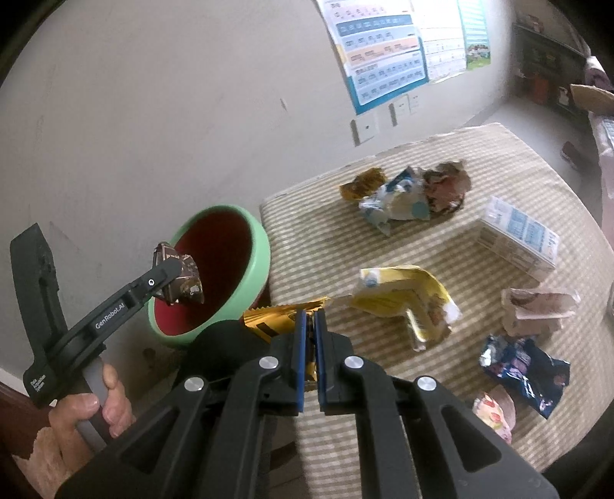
Q: Distance of the checked tablecloth seen at column 499, row 161 from the lens, in cm? Tell me briefly.
A: It's about 27 cm away.
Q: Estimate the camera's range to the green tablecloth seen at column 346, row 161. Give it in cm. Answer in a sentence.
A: I don't see the green tablecloth anywhere in the frame.
